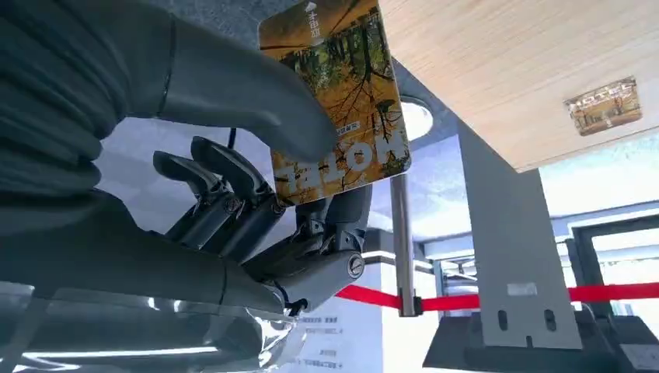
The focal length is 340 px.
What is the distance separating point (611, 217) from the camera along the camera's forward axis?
2.60m

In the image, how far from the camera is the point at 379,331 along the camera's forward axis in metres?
2.80

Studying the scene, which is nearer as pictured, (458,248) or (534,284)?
(534,284)

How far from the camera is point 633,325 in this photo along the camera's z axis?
2.685ft

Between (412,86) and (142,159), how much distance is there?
4.816 ft

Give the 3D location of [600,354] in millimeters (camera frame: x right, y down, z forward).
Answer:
(573, 351, 705)

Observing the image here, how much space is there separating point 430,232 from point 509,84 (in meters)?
2.94

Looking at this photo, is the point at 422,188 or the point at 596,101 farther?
the point at 422,188

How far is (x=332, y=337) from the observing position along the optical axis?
309.2 cm

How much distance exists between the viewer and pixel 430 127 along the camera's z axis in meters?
1.60

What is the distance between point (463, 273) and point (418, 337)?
90.8cm

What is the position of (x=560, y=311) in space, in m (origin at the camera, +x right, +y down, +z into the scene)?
(0.539, 0.285, 0.776)

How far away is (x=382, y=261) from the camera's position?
9.871ft

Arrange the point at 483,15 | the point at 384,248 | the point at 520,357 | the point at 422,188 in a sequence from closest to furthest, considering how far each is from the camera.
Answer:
the point at 483,15 → the point at 520,357 → the point at 422,188 → the point at 384,248

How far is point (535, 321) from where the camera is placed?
790 millimetres

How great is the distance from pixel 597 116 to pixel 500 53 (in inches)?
6.30

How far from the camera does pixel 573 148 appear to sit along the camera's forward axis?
16.11 inches
